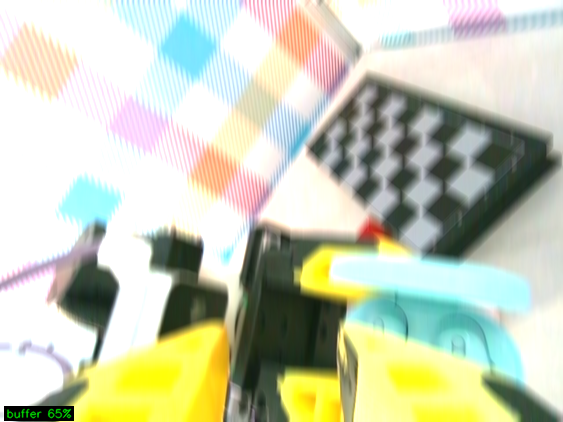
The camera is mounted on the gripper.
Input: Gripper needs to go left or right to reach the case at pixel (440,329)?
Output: Right.
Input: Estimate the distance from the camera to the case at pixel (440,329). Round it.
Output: 12 cm.
